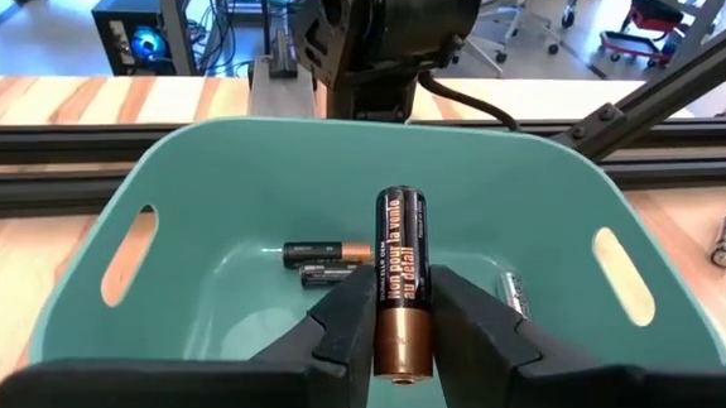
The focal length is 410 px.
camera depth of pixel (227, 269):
0.221 metres
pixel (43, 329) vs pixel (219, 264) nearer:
pixel (43, 329)
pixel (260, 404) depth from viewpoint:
0.035 metres
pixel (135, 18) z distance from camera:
1.526 metres
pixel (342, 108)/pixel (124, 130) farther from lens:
pixel (124, 130)
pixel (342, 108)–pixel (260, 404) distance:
0.215 metres
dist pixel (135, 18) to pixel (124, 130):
1.549 metres
